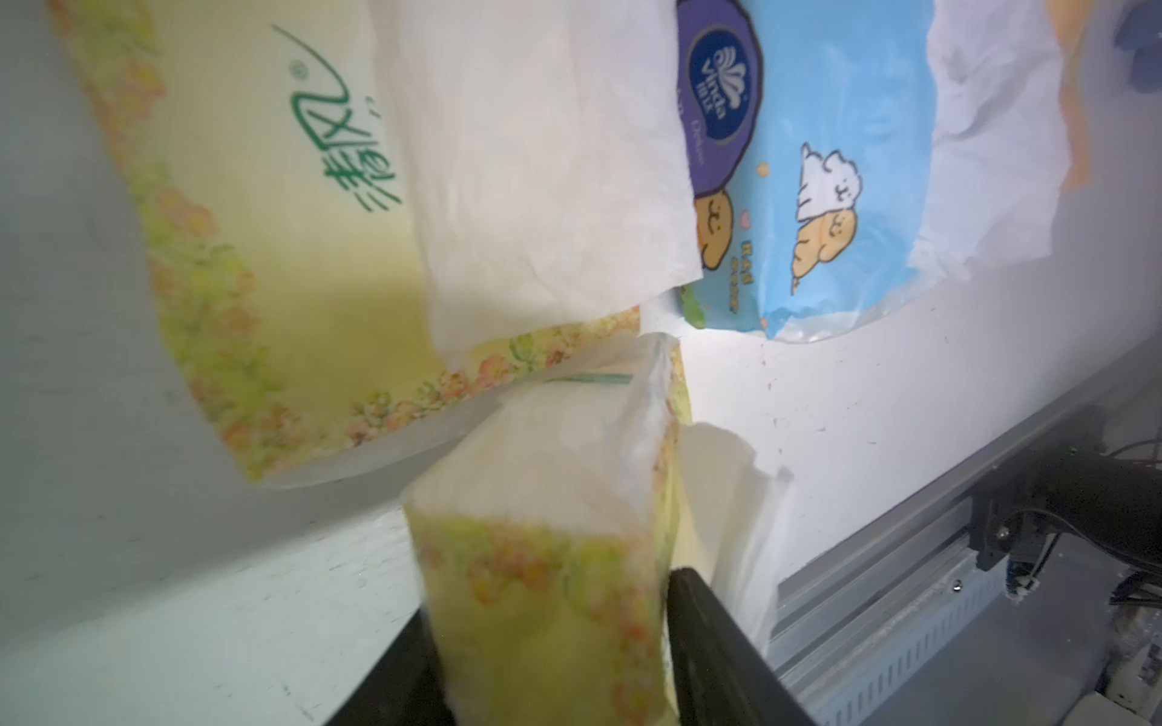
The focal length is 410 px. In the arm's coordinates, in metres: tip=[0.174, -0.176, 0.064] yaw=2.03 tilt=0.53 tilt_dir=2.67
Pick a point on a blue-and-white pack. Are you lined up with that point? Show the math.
Blue-and-white pack: pixel (805, 81)
Going straight down, the gripper lands at: (508, 484)
Error right in the picture ≈ 0.063 m
Error up in the picture ≈ 0.113 m
Picture right, in the arm's axes = (cos(yaw), sin(yaw)) = (cos(2.03), sin(2.03)) = (-0.443, 0.896)
Picture up, in the arm's axes = (-sin(yaw), cos(yaw)) = (-0.896, -0.443)
Move = error right × picture right + error up × picture up = 0.063 × (-0.443, 0.896) + 0.113 × (-0.896, -0.443) = (-0.129, 0.006) m
New position = tip + move = (0.174, -0.176) + (-0.129, 0.006) = (0.045, -0.170) m
Length of the move = √((-0.129)² + 0.006²) = 0.129 m
Lined up (within 0.02 m)? 0.129 ≥ 0.02, so no
